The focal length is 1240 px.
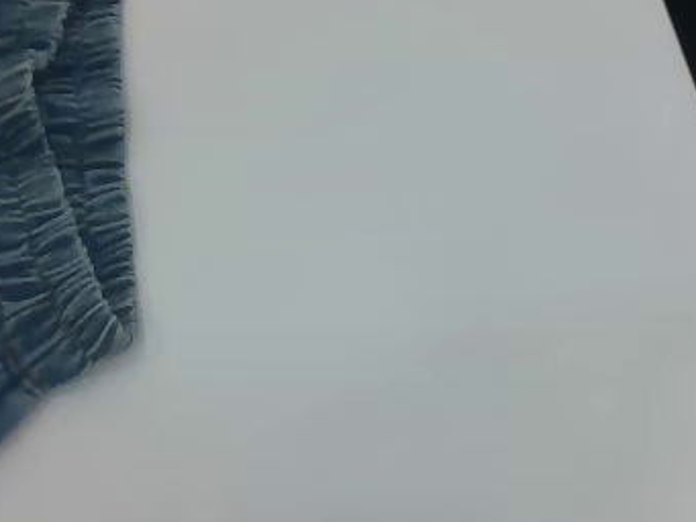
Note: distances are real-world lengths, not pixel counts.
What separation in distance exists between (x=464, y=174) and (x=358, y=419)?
0.125 m

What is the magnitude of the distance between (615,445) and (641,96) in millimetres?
171

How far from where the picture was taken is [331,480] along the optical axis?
1.501 ft

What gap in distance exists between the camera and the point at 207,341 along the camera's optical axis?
495 millimetres

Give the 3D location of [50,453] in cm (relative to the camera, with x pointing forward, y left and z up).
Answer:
(47.2, 11.3, -7.3)

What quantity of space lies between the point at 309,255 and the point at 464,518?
0.432ft

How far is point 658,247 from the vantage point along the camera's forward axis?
50.5cm

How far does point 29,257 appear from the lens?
504mm

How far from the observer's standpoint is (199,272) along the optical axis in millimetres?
514

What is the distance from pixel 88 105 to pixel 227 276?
113mm

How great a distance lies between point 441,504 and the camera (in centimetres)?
44.9

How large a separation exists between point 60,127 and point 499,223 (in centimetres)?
19.8

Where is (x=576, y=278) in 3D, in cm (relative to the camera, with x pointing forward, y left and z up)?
(49.9, -9.2, -0.7)

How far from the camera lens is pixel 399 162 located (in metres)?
0.539

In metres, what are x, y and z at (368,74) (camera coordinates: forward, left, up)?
(0.568, -0.009, 0.085)

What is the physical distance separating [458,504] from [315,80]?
0.217 m

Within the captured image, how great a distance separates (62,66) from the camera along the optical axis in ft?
1.886

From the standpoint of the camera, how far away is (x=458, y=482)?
45.3cm
